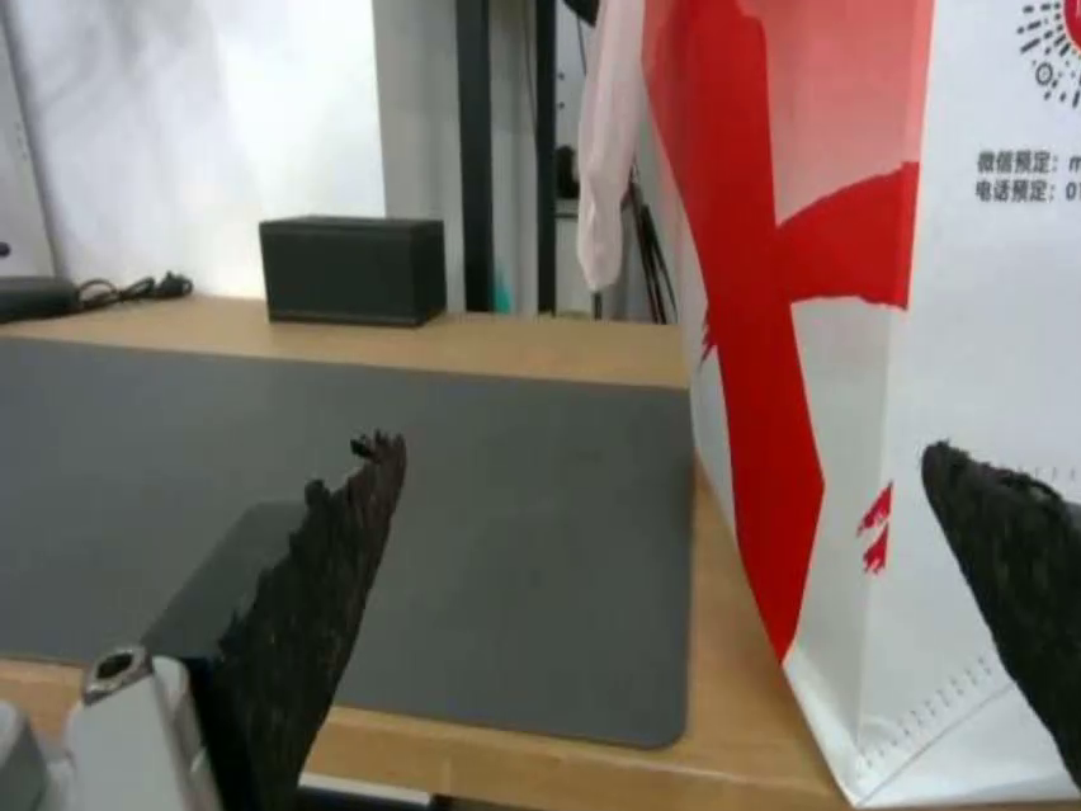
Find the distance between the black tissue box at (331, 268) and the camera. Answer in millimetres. 794 mm.
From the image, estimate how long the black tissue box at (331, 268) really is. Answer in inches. 9.0 in.
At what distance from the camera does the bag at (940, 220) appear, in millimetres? 187 mm.
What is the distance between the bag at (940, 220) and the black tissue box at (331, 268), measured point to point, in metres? 0.771 m.
